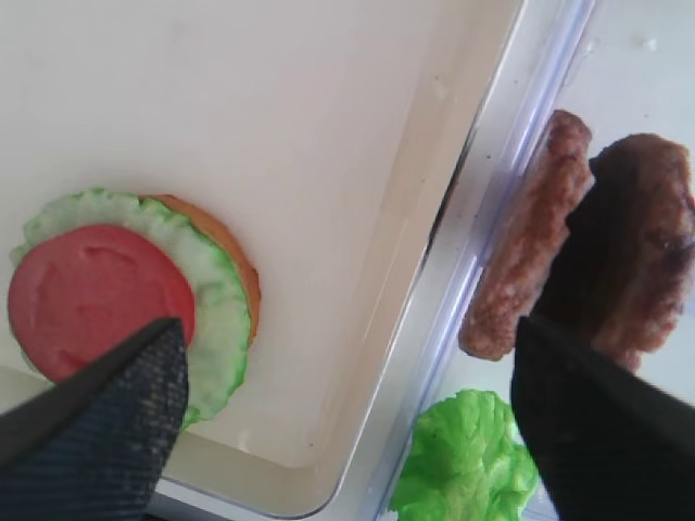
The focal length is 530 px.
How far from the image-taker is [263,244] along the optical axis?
0.820ft

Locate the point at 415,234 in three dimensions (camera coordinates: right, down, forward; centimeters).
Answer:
(3.0, -0.4, 24.1)

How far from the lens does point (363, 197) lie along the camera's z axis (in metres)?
0.239

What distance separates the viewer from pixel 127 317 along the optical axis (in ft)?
0.766

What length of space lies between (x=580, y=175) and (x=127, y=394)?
0.404 ft

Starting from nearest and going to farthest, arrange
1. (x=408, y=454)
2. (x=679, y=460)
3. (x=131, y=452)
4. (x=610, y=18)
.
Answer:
1. (x=679, y=460)
2. (x=131, y=452)
3. (x=610, y=18)
4. (x=408, y=454)

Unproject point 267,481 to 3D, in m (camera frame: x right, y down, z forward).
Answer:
(-0.042, 0.122, 0.272)

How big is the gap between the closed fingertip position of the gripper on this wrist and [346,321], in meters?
0.134

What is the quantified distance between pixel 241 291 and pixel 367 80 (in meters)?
0.107

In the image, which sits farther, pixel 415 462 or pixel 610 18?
pixel 415 462

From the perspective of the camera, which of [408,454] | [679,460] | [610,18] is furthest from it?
[408,454]

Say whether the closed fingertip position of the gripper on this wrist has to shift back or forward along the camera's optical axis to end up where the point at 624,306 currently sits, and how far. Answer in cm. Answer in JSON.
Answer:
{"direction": "forward", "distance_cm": 2.5}

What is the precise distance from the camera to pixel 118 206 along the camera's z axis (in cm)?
23.1

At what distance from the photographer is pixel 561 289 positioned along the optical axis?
0.617ft

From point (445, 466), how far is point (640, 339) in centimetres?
13.8

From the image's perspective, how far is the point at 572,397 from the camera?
9.4cm

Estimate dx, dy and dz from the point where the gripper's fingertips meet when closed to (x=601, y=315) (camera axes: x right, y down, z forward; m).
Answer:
(0.073, -0.004, 0.033)

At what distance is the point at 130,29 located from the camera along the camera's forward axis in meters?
0.232

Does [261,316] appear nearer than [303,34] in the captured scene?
No

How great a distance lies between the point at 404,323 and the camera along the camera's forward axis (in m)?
0.256

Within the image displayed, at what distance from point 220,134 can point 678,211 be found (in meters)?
0.179

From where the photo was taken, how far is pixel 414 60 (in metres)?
0.223

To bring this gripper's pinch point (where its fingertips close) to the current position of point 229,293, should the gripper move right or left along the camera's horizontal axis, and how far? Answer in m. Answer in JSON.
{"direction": "left", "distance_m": 0.053}

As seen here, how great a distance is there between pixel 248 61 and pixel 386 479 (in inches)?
8.59

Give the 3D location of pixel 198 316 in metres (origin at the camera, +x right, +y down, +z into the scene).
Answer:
(-0.068, 0.033, 0.236)

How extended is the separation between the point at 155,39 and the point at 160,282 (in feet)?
0.345
